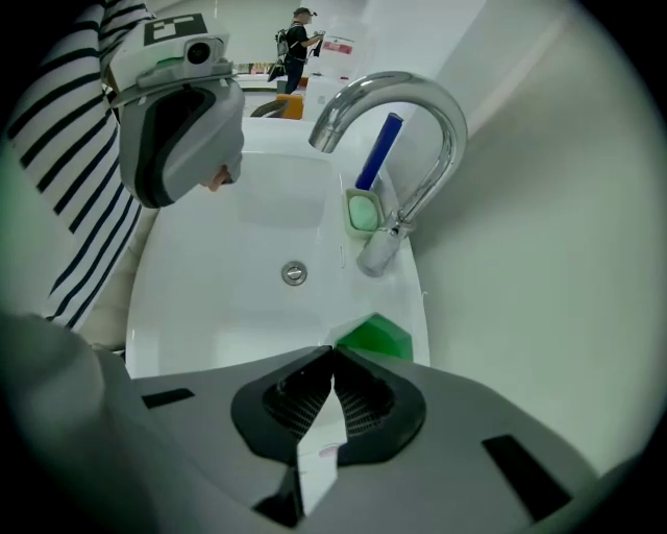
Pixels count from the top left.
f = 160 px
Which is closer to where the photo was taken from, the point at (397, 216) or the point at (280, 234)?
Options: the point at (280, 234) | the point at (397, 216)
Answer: the point at (397, 216)
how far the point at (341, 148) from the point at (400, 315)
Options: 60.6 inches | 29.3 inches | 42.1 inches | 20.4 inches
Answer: 20.4 inches
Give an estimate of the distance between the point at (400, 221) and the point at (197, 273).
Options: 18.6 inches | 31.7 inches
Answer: 18.6 inches
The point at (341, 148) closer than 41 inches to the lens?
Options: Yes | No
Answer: Yes
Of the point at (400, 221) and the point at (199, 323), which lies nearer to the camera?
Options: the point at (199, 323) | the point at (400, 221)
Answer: the point at (400, 221)
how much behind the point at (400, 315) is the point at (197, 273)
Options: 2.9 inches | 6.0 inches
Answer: 2.9 inches
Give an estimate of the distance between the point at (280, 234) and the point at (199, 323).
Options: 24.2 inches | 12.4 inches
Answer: 12.4 inches
